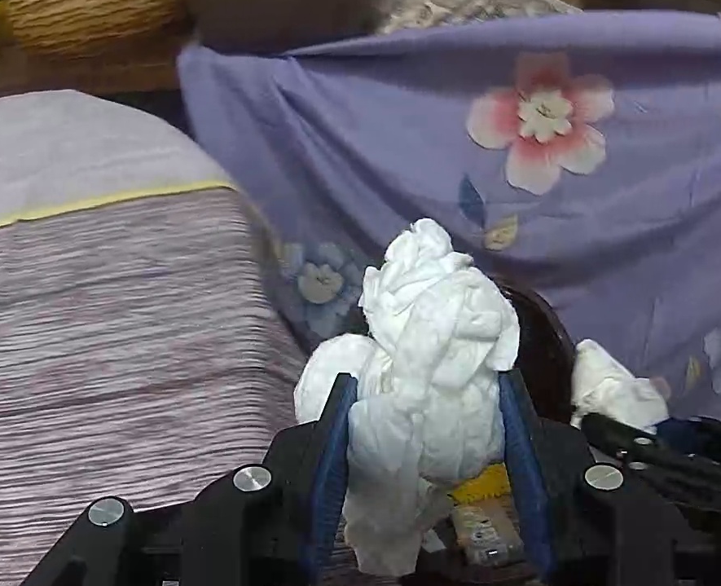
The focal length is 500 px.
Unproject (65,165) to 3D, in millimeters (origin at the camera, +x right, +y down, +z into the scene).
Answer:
(-239, -95, 340)

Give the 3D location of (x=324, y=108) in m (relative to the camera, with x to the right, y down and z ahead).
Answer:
(-0.046, -0.214, 0.560)

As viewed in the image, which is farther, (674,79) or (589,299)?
(589,299)

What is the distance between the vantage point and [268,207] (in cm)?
64.7

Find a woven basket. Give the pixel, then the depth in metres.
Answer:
(94, 7), 0.524 metres

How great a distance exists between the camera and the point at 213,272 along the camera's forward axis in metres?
0.257

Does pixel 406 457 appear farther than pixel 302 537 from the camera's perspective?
Yes

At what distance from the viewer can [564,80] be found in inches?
18.69

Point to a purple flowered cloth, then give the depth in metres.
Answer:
[591, 166], 0.481 metres

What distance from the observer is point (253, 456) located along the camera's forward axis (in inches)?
7.10

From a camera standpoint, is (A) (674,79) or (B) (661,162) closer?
(A) (674,79)

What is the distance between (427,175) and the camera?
1.825ft

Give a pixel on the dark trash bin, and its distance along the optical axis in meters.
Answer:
(551, 347), 0.462 meters

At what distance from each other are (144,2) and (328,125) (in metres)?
0.330

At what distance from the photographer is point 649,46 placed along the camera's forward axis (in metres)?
0.380

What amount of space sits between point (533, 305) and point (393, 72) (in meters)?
0.305

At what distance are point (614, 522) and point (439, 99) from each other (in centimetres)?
54.5

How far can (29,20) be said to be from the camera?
0.522 meters

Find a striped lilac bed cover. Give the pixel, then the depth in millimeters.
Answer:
[4,329], 210 millimeters

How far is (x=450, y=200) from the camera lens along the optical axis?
554 mm
